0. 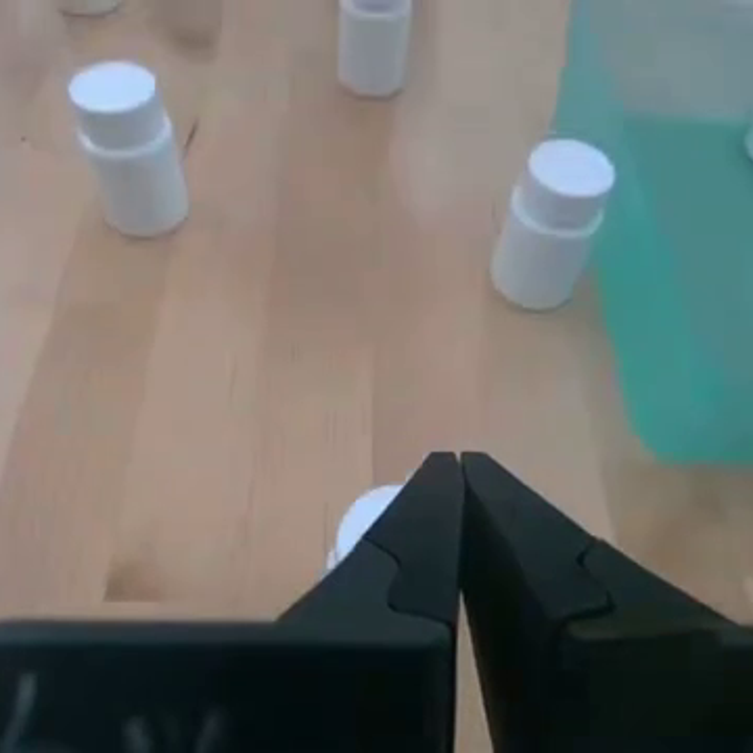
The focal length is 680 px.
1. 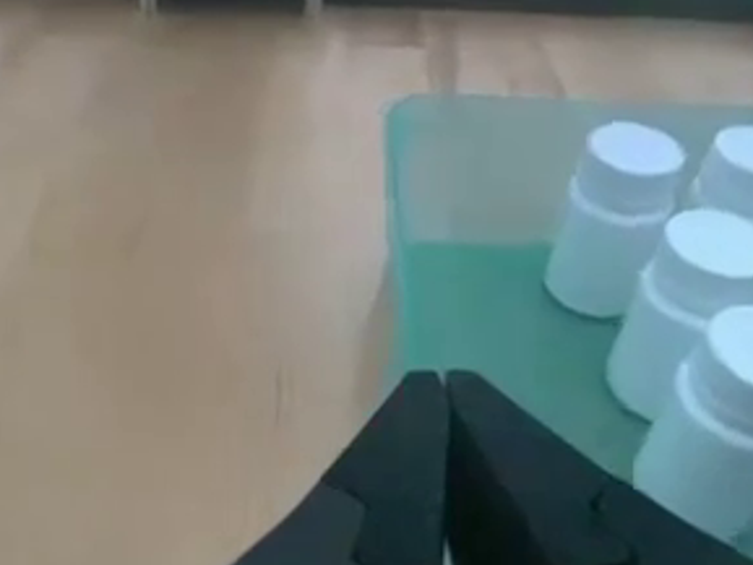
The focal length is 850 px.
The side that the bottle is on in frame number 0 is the right.
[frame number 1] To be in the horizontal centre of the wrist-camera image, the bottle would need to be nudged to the left.
